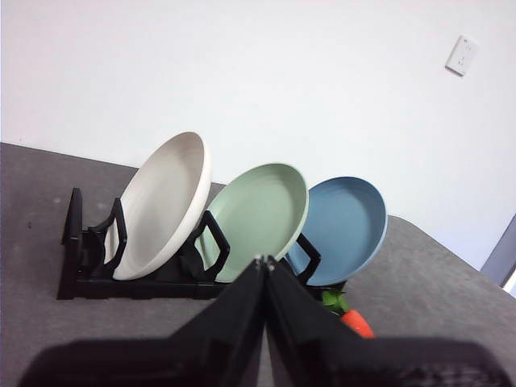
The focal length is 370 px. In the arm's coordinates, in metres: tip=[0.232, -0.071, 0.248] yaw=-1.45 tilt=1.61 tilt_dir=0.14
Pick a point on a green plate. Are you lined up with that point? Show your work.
Green plate: at (259, 210)
Spot straight below the gripper: below the picture
Offset right in the picture: about 0.040 m
Offset up in the picture: about 0.412 m
Picture right, in the arm's axes = (cos(yaw), sin(yaw)) = (cos(-1.45), sin(-1.45)) = (0.121, -0.993)
Picture up, in the arm's axes = (-sin(yaw), cos(yaw)) = (0.993, 0.121)
Move = offset right * picture right + offset up * picture up = 0.040 * (0.121, -0.993) + 0.412 * (0.993, 0.121) = (0.414, 0.010) m
Target = tip + move = (0.232, -0.071) + (0.414, 0.010) = (0.646, -0.061) m
Length of the move = sqrt(0.414^2 + 0.010^2) = 0.414 m
Lined up (within 0.02 m)? 0.414 >= 0.02, so no
